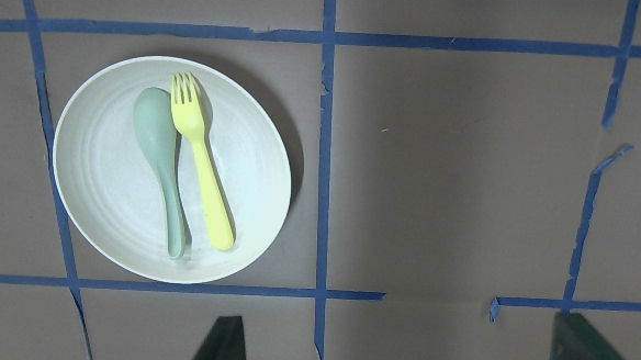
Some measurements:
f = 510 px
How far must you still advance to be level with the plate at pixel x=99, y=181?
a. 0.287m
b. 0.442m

a. 0.287m

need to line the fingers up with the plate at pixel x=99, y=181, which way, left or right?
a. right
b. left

b. left

